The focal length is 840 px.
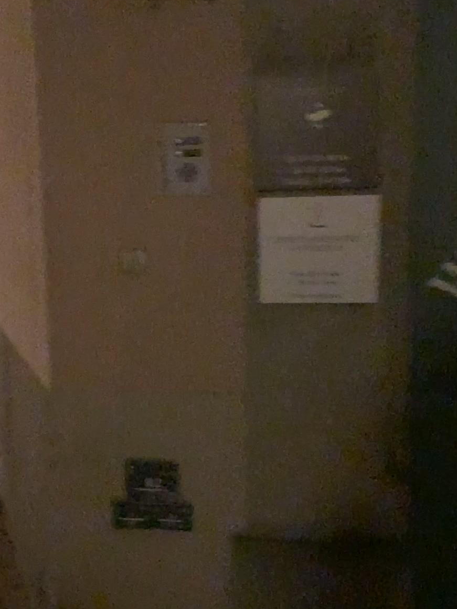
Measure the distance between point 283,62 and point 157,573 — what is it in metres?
1.42

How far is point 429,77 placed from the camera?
228cm

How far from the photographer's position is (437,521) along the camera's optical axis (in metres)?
2.43

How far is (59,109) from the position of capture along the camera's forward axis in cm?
220

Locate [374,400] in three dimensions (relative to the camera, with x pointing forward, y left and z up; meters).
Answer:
(2.23, -0.39, -0.25)

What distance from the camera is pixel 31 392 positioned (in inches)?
91.7

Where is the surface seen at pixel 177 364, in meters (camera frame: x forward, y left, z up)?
(2.26, 0.14, -0.16)

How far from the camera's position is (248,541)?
2253 mm

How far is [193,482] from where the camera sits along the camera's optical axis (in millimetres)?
2292

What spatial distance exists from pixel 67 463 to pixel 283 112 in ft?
3.67

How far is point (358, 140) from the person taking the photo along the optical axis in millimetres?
2137

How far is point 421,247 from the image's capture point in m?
2.31

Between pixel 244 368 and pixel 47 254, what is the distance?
2.01ft

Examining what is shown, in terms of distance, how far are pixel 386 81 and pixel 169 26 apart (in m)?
0.56

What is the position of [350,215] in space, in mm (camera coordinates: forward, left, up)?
(2155, -308, 225)

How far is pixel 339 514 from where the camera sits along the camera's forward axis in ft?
7.38

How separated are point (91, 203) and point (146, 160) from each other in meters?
0.19

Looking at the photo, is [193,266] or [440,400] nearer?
[193,266]

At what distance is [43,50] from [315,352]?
1.05 metres
